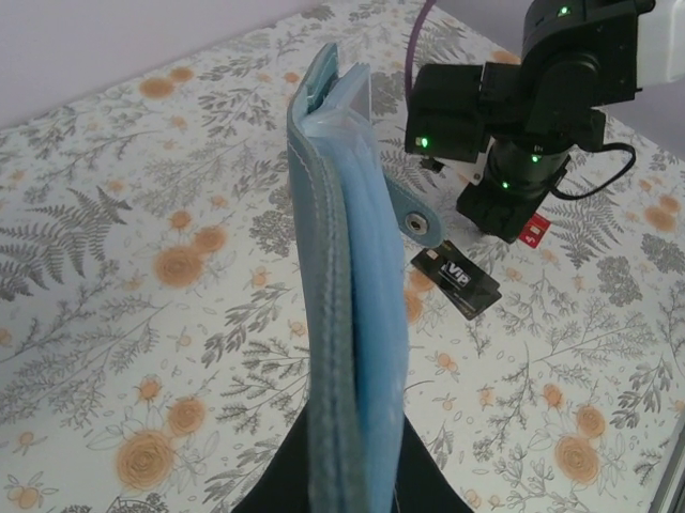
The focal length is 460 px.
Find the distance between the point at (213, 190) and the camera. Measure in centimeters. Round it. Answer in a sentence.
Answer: Relative to the camera, the point at (213, 190) sits at a depth of 50 cm.
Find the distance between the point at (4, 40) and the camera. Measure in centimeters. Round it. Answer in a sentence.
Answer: Relative to the camera, the point at (4, 40) sits at a depth of 45 cm.
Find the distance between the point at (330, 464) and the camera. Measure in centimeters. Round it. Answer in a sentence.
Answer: Relative to the camera, the point at (330, 464) sits at a depth of 6 cm.
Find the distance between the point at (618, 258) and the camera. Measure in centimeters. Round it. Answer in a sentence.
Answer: Relative to the camera, the point at (618, 258) sits at a depth of 54 cm.
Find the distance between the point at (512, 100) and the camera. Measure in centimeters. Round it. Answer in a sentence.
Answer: Relative to the camera, the point at (512, 100) sits at a depth of 32 cm.
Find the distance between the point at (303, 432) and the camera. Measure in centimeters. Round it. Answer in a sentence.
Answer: Relative to the camera, the point at (303, 432) sits at a depth of 7 cm.
